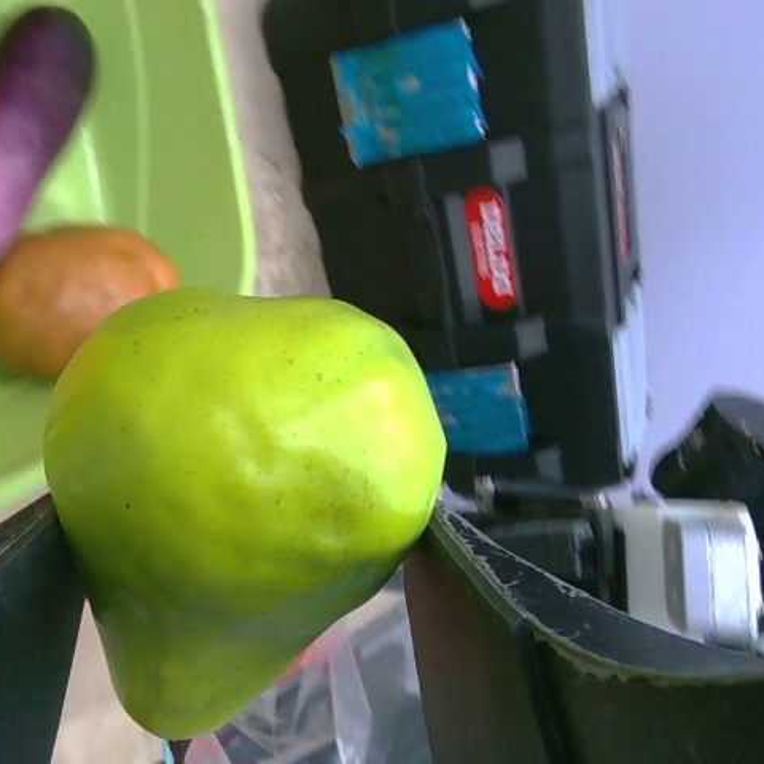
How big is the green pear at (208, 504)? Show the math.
Actual span ≈ 6.7 cm
Opposite edges: (72, 548), (442, 429)
Span in pixels = √((442 - 72)² + (548 - 429)²) = 389 px
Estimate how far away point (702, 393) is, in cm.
66.9
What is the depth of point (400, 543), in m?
0.12
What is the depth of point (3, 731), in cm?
9.6
